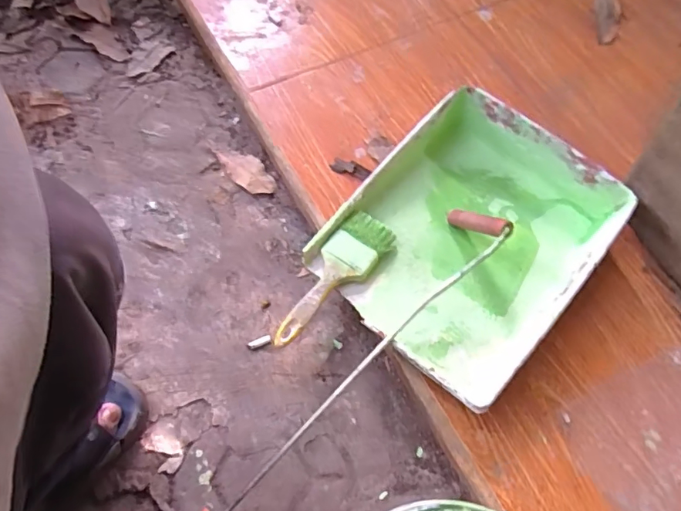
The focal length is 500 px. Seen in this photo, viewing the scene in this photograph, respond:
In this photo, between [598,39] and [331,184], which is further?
[598,39]

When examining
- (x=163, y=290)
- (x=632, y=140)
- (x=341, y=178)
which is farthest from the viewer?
(x=632, y=140)

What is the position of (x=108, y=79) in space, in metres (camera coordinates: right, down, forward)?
(-0.377, -0.285, 0.822)

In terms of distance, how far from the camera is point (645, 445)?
589 mm

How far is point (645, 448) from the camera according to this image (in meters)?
0.588

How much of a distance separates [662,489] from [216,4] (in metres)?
0.947

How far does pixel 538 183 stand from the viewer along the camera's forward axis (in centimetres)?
72.6

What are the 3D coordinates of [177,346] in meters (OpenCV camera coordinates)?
(-0.207, 0.116, 0.628)

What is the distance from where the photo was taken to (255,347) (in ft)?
2.070

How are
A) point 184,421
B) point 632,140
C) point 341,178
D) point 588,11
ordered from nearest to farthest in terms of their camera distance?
point 184,421, point 341,178, point 632,140, point 588,11

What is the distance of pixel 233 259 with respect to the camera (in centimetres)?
68.7

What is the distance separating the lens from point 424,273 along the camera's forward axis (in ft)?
2.093

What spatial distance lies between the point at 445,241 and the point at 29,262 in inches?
20.45

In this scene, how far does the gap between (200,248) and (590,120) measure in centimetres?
65.2

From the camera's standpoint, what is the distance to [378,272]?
61.9cm

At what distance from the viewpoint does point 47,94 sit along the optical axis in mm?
764

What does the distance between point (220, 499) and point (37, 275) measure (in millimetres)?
421

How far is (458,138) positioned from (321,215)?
0.761ft

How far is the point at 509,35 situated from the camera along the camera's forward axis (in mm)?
870

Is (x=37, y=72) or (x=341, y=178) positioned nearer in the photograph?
(x=341, y=178)

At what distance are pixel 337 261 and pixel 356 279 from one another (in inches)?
1.27

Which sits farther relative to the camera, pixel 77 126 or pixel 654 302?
pixel 77 126

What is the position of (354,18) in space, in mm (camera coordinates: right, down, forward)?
(23, -400, 871)
